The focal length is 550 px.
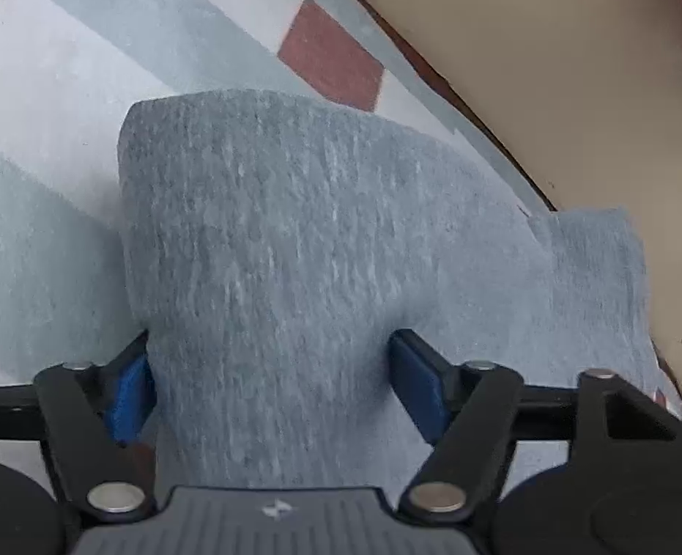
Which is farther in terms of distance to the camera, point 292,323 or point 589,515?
point 292,323

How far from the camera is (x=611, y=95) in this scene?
0.333 m

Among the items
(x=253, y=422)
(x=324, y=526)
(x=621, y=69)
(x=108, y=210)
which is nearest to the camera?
(x=324, y=526)

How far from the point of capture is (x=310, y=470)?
0.125m

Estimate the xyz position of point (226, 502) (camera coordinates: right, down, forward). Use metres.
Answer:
(-0.014, 0.029, 0.065)

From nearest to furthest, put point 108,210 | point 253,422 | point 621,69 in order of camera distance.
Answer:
point 253,422, point 108,210, point 621,69

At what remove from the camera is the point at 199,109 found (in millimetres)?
123

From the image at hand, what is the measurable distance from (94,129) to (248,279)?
95 millimetres

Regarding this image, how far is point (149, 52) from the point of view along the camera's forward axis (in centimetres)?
19.4

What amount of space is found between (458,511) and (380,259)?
0.278 feet

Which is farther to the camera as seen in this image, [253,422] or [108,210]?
[108,210]

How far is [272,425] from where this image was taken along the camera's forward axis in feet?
0.401

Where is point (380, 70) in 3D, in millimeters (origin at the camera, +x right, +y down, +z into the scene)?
(25, -119, 302)

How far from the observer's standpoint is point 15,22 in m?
0.154

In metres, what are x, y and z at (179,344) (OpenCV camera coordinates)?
(-0.036, 0.016, 0.120)

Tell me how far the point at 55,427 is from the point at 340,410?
7.1 centimetres

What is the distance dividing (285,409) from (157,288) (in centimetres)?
4.1

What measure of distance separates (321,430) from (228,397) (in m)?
0.024

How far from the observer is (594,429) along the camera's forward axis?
0.081 metres

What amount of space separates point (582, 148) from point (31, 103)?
0.365 m

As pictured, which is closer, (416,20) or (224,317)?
(224,317)

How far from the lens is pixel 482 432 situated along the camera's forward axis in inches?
3.26

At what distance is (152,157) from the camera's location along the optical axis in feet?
0.403
